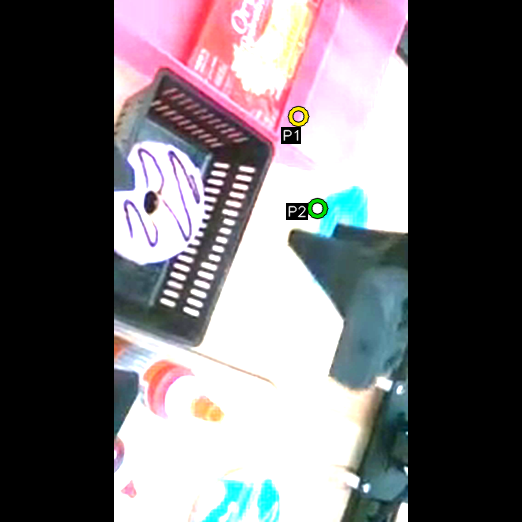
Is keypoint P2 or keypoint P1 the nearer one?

keypoint P2

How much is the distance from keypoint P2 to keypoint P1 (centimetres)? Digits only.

17.1

